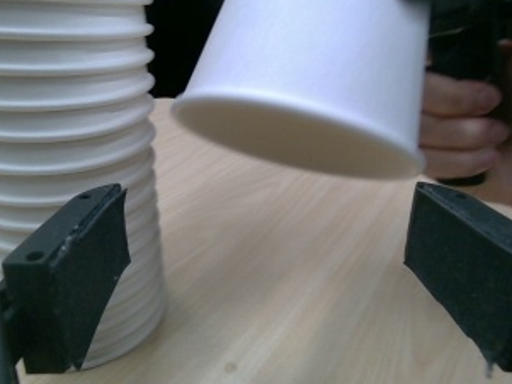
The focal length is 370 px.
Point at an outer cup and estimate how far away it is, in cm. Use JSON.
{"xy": [301, 96], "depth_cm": 9.2}
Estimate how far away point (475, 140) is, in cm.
16.8
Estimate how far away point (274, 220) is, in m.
0.319
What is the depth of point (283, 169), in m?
0.412
